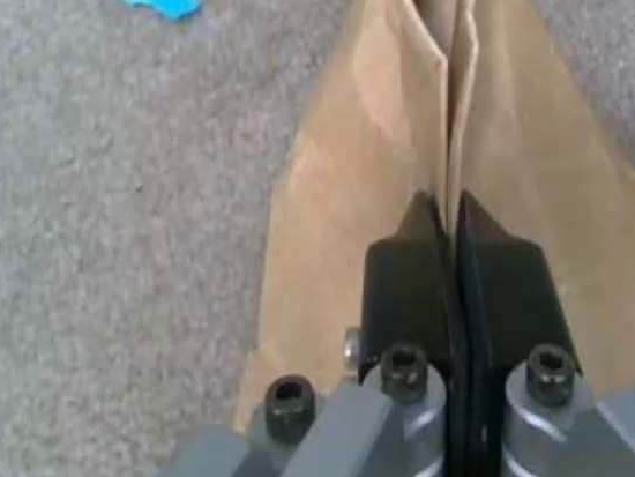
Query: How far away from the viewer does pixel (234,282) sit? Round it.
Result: 7 inches
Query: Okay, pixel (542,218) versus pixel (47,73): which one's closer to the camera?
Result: Pixel (542,218)
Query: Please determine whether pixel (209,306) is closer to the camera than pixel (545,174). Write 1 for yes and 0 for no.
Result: 0
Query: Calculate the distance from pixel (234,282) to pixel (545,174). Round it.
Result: 4 inches
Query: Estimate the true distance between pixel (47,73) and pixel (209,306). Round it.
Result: 3 inches
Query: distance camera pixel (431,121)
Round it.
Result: 5 inches
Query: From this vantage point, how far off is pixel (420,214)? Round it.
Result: 5 inches
